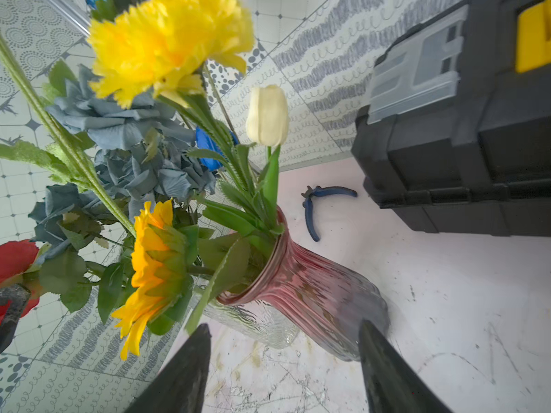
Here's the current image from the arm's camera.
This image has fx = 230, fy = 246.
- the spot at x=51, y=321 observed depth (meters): 0.560
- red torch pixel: not in this picture
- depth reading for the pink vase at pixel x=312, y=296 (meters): 0.237
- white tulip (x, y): x=268, y=114
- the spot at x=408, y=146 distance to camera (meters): 0.209
